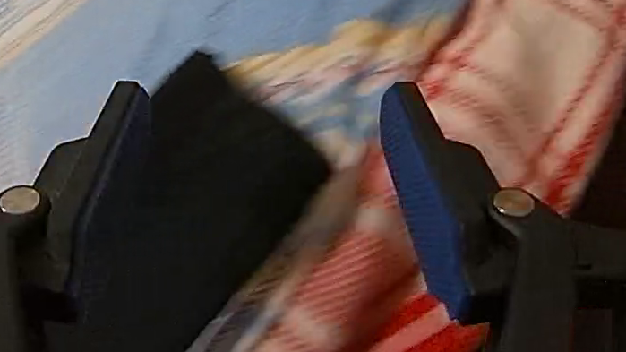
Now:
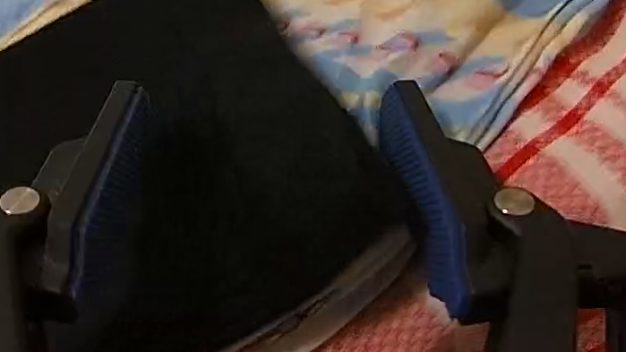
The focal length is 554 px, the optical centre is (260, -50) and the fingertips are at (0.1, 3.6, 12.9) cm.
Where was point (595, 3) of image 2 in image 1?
[453, 9]
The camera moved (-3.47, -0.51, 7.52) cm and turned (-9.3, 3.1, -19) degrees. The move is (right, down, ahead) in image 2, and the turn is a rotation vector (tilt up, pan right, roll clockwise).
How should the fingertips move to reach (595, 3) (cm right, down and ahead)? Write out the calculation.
Same point in image 1: (453, 9)
Lens distortion: too large to triangulate
Depth ~ 13.7 cm
Right of the camera ~ 9.6 cm
Down from the camera ~ 1.5 cm
Offset = (right, down, depth) - fingertips = (9.6, 1.5, 13.7) - (0.1, 3.6, 12.9) = (9.5, -2.1, 0.8) cm
Between the fingers? no
